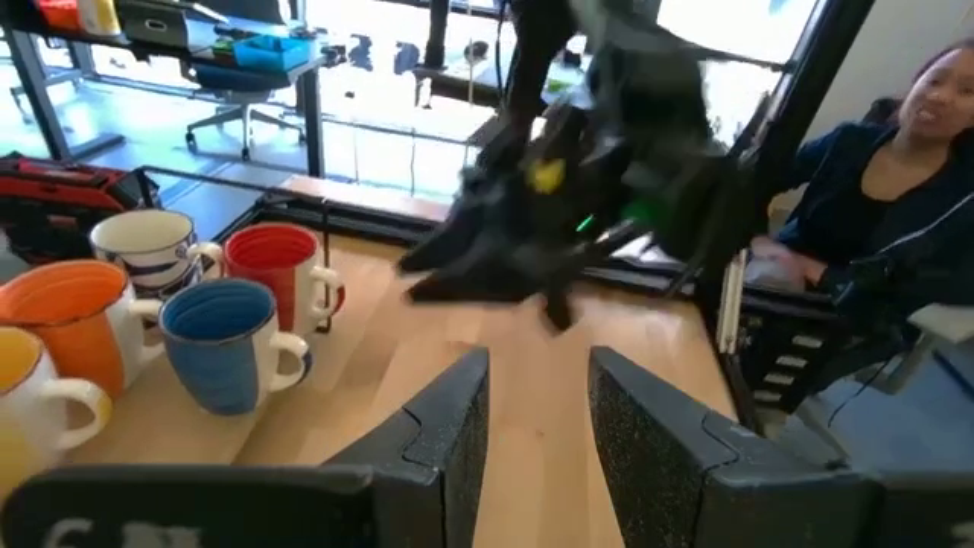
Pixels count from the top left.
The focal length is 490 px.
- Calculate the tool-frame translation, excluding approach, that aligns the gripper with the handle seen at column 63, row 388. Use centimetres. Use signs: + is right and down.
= (-31.0, 13.3)
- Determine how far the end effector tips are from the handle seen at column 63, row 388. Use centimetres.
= 39.1
